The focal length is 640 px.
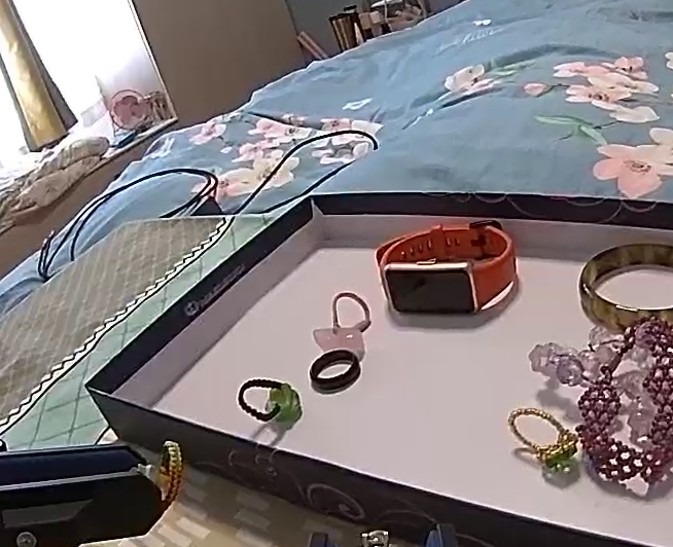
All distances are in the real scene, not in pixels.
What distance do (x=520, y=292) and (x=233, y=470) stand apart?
15.2cm

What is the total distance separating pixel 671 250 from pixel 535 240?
0.070 m

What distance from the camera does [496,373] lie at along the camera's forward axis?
9.48 inches

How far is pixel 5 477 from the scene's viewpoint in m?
0.156

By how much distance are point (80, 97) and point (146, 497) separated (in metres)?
2.757

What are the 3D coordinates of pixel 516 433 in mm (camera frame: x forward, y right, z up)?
(208, 62, -54)

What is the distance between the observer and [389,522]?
0.182 meters

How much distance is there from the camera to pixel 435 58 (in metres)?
1.131

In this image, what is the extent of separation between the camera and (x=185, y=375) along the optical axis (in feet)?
1.023

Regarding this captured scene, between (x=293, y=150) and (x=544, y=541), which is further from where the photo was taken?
(x=293, y=150)

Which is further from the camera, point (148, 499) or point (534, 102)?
point (534, 102)

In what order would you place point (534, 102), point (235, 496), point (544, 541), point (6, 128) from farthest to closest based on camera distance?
point (6, 128)
point (534, 102)
point (235, 496)
point (544, 541)

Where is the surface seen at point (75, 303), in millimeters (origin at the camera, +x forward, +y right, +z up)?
(450, -196, -17)

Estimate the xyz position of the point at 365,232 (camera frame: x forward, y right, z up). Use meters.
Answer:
(0.372, 0.017, 0.024)

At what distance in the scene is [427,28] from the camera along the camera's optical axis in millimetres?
1587

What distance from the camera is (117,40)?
242.7cm

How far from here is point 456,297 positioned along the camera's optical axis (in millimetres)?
277

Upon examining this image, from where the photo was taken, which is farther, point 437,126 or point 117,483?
point 437,126

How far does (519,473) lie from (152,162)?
105.0 cm

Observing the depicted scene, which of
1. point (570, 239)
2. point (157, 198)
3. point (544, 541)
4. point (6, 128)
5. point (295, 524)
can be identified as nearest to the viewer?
point (544, 541)

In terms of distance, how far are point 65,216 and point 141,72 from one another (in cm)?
71.5

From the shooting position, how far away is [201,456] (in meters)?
0.233

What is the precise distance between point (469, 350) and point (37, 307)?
0.367 m
